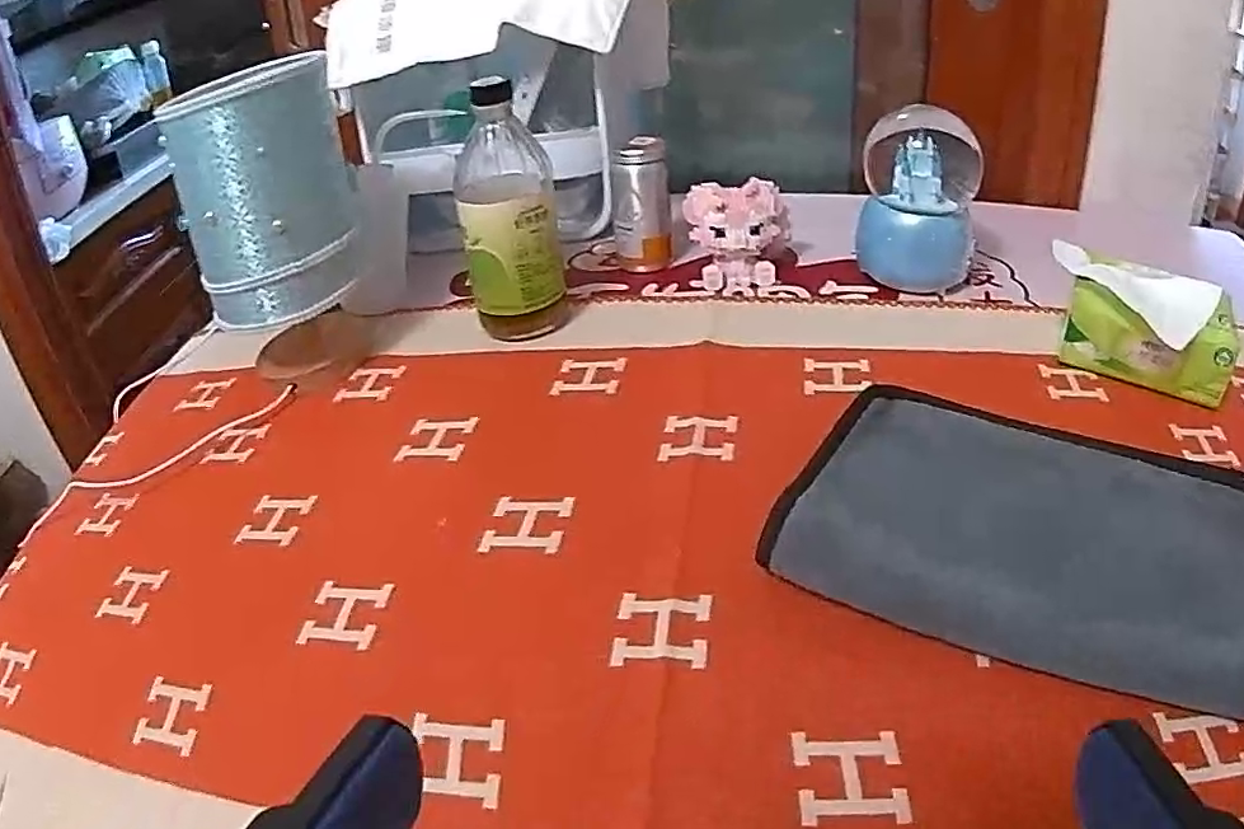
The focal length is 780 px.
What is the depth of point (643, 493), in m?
0.45
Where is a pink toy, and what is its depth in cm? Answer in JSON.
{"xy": [733, 230], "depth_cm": 61.1}
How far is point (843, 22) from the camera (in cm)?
73.1
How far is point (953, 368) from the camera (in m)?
0.54
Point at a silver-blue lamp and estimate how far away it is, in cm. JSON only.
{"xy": [270, 202], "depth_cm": 43.6}
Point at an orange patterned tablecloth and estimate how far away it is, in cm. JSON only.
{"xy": [517, 609], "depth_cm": 38.6}
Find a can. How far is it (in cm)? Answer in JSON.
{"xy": [641, 202], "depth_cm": 62.7}
